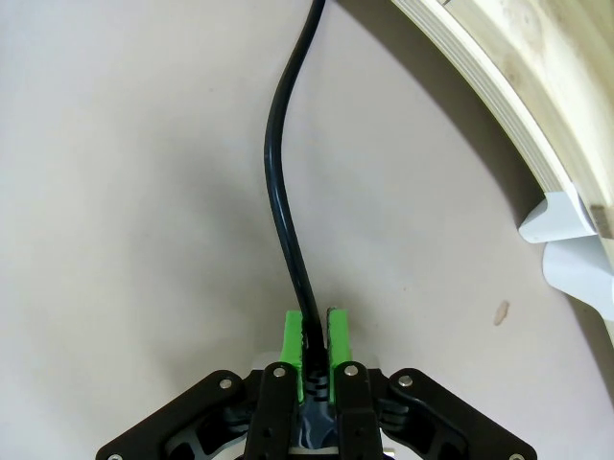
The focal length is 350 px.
Camera-to-table at (126, 192) range? I need it in meters. -> 0.149 meters
What's the range from the camera to the shelf at (518, 86)? I need it in meters. -> 0.115 meters
Please report the distance between the lens and the surface at (24, 227). I need it in meters. -> 0.140 meters
Give me the difference in range between the surface at (255, 300) and the surface at (476, 29), the first being farther. I need it in meters. -> 0.053 meters
is the surface at (388, 357) more distant from the lens than the surface at (100, 199)
Write 1 for yes and 0 for no. -> 1
Using depth, how far is the shelf at (518, 86) from the table at (126, 192)? I need it in meters. -> 0.180 meters
